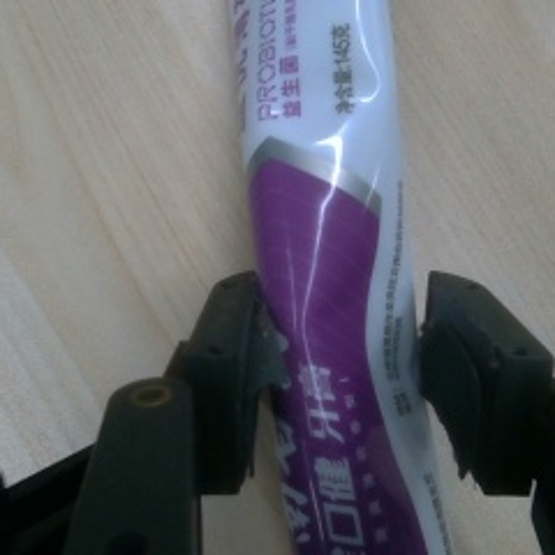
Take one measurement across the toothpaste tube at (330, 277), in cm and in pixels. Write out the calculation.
True size ≈ 2.5 cm
Opposite edges: (263, 285), (408, 268)
Size in pixels = √((408 - 263)² + (285 - 268)²) = 146 px
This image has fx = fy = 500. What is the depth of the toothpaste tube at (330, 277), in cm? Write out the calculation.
Distance from the camera = focal length · true size / size in pixels = 500 · 2.5 / 146 = 8.6 cm
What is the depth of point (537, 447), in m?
0.070
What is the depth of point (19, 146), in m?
0.117
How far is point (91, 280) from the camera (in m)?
0.115
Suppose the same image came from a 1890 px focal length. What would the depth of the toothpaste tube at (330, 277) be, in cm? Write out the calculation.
Distance from the camera = focal length · true size / size in pixels = 1890 · 2.5 / 146 = 32.4 cm
